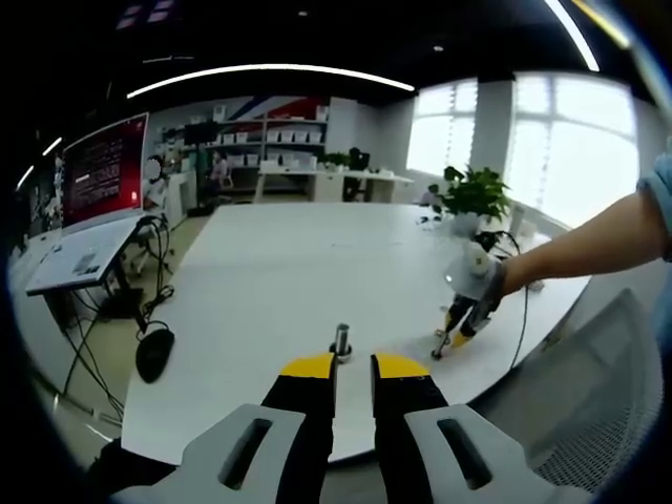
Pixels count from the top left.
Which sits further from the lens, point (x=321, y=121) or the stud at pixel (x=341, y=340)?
Point (x=321, y=121) sits farther back.
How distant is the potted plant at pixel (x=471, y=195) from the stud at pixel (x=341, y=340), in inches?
Around 36.4 in.
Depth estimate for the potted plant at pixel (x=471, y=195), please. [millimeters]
Roughly 903 mm.
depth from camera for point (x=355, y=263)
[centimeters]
It's 64.0 cm away.
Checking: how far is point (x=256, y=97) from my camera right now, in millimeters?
Its depth is about 4160 mm.
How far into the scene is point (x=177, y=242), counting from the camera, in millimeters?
I'd estimate 2302 mm.
